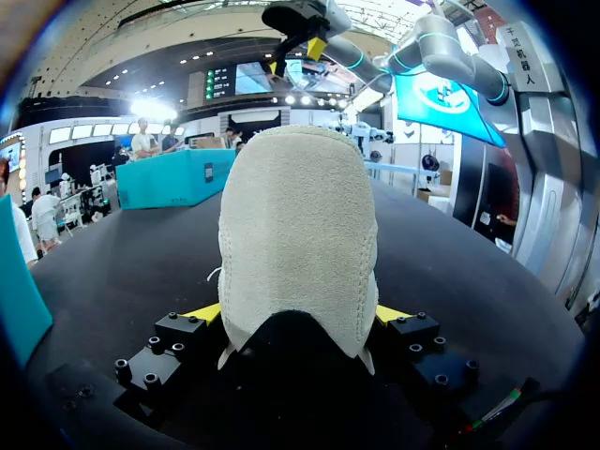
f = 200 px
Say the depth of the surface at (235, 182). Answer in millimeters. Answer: 61 mm
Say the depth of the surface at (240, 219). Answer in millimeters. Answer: 61 mm
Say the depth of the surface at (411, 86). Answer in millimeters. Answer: 991 mm
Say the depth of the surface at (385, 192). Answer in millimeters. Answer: 605 mm
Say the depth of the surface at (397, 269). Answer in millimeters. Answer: 199 mm
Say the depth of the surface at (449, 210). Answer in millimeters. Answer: 1552 mm
